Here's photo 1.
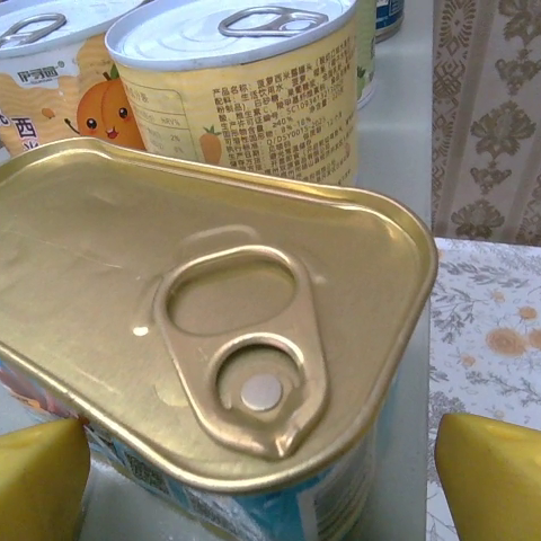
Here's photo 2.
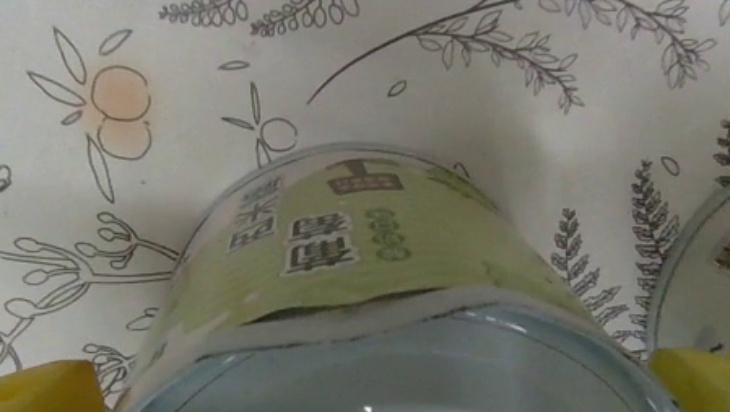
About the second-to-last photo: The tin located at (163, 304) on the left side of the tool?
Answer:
Yes
